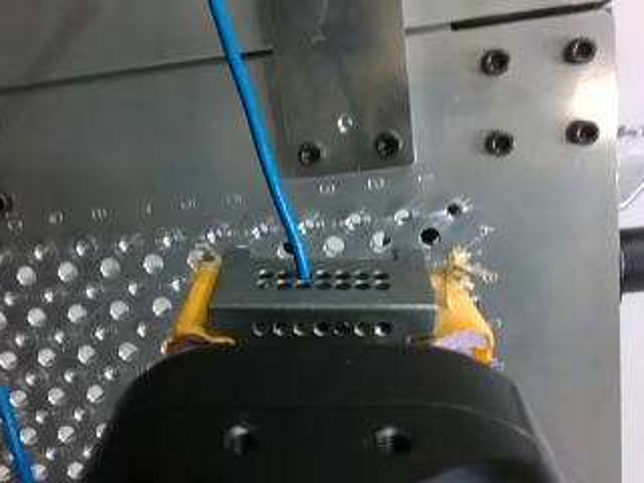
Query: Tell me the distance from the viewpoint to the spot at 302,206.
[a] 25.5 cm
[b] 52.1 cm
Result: [a]
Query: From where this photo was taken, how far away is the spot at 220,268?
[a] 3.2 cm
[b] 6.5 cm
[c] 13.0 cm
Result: [c]
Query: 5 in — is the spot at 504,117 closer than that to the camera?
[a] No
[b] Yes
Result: [a]
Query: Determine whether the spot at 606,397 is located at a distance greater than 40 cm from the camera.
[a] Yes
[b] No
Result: [b]
